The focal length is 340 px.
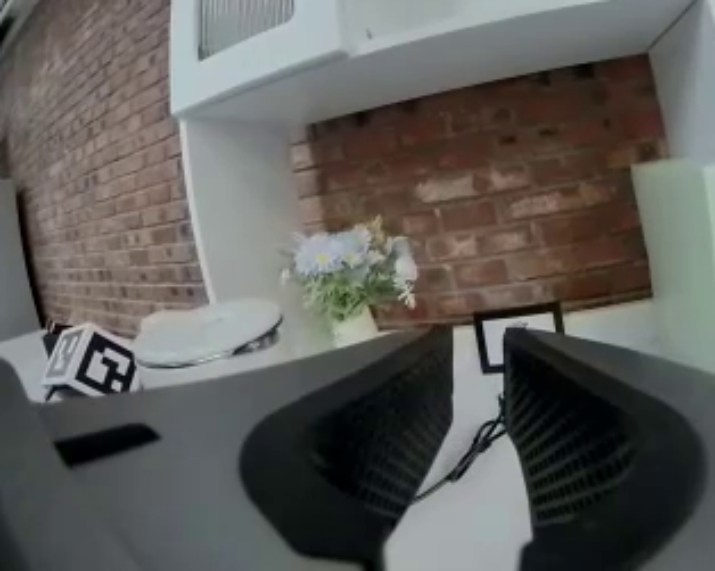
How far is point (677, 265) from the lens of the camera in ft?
1.058

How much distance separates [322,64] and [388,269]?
288 mm

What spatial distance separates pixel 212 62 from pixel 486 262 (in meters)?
0.579

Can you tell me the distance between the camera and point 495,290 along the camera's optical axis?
667 millimetres

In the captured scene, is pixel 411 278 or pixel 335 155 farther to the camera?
pixel 335 155

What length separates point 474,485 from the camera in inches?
16.48

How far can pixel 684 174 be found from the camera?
237 mm

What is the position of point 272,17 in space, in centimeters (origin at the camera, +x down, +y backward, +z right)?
(-31.5, -35.6, -13.1)

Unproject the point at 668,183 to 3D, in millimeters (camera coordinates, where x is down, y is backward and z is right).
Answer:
(-97, -285, 360)

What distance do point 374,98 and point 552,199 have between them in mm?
378

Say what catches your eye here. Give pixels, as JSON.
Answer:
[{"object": "kettle", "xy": [208, 335]}]

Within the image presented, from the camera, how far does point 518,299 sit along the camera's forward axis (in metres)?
0.650

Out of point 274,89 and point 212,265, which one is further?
point 212,265

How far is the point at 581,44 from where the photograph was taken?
31.1 cm

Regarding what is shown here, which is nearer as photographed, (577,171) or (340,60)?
(340,60)

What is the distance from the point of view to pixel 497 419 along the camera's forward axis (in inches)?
19.46

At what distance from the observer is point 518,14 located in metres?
0.240

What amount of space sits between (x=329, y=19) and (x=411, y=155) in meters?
0.373
